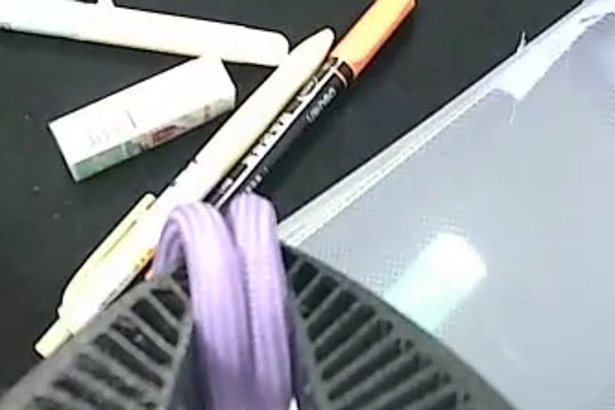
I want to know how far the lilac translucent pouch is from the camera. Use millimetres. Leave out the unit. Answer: 287
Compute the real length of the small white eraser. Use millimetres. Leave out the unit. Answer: 59
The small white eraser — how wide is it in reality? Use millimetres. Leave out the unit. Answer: 20
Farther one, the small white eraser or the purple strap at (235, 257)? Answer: small white eraser
